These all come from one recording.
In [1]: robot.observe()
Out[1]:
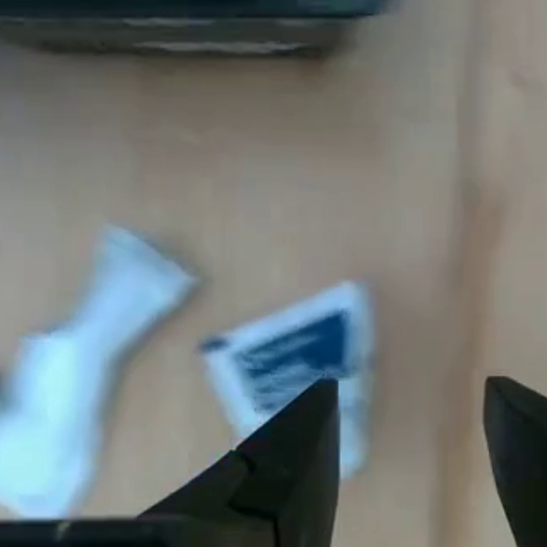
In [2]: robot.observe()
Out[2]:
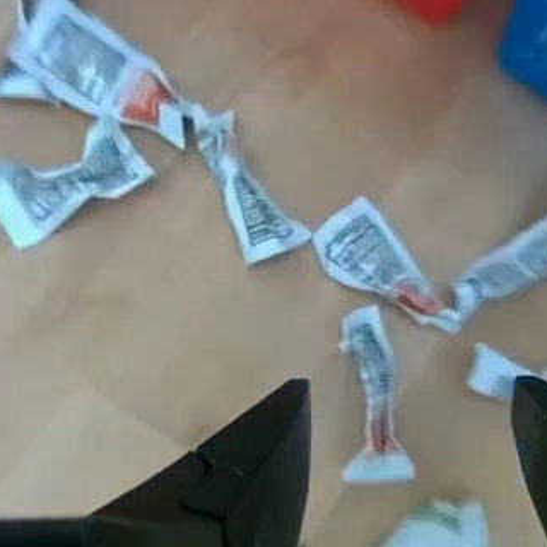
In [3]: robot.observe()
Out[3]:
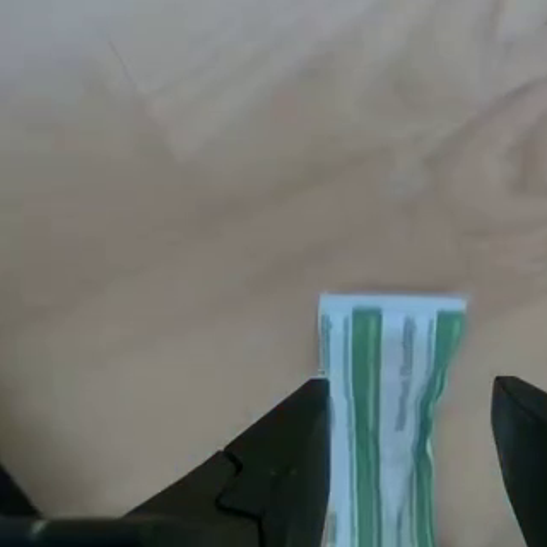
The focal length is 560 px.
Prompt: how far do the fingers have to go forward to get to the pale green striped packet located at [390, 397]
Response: Roughly 2.5 centimeters.

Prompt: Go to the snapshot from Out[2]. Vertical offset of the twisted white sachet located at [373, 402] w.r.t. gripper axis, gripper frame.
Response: Down by 4.4 centimeters.

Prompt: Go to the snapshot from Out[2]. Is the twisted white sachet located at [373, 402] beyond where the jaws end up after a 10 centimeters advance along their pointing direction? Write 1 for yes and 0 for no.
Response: 0

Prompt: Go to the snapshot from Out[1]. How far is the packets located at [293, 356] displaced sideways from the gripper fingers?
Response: Left by 2.8 centimeters.

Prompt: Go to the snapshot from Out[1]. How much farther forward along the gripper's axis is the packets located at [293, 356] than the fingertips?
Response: Roughly 4.2 centimeters.

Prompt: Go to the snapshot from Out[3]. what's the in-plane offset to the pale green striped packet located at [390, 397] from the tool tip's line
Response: Left by 0.2 centimeters and down by 1.5 centimeters.

